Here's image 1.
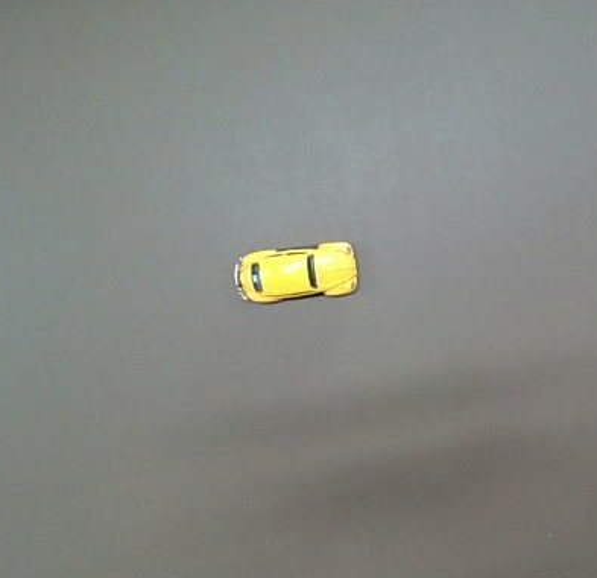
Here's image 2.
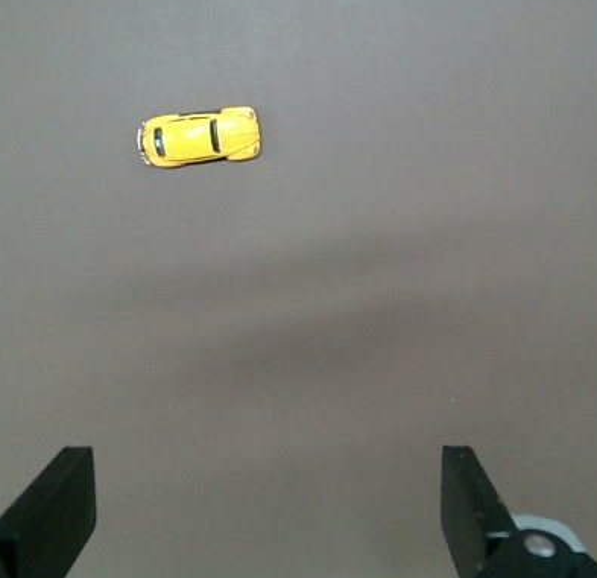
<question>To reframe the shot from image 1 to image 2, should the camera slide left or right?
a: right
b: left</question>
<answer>a</answer>
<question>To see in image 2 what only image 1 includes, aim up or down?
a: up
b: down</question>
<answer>a</answer>
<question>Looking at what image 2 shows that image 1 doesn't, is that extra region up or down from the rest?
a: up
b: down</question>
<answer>b</answer>
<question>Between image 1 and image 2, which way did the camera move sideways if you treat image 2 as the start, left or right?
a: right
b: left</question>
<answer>b</answer>
